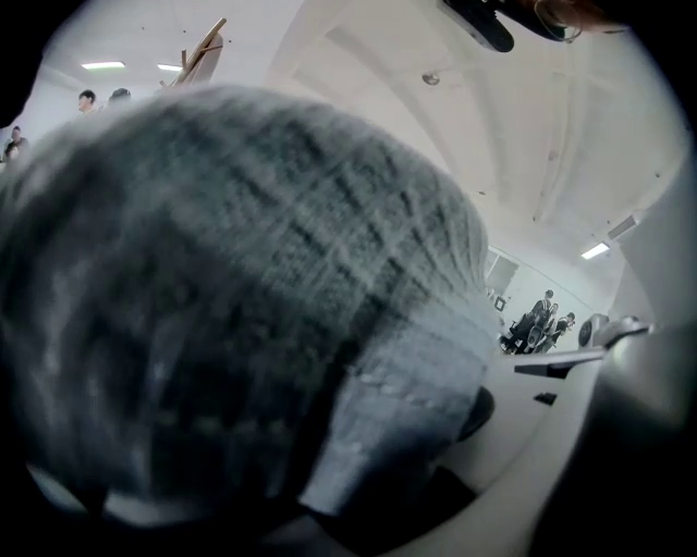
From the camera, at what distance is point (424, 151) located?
11.384 ft

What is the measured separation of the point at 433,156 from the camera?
11.348 feet
